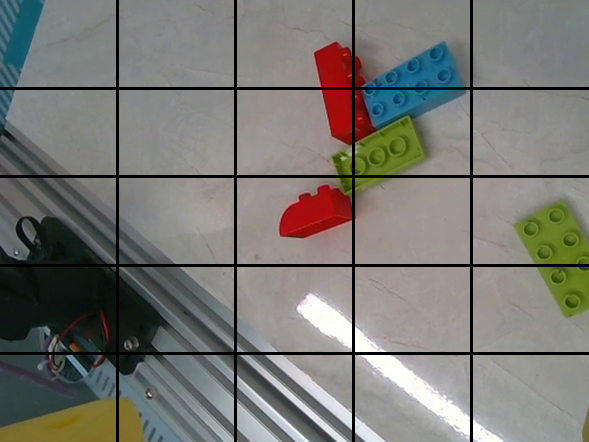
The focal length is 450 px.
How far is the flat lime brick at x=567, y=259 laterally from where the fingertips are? 12.3 cm to the right
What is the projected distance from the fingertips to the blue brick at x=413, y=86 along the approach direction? 24.1 cm
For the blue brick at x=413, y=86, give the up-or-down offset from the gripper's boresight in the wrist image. 4.0 cm up
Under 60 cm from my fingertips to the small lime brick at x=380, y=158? yes
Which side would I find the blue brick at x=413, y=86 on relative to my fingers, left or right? right
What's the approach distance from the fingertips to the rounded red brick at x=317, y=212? 22.1 cm
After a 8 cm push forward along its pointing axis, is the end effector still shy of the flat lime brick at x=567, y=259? yes
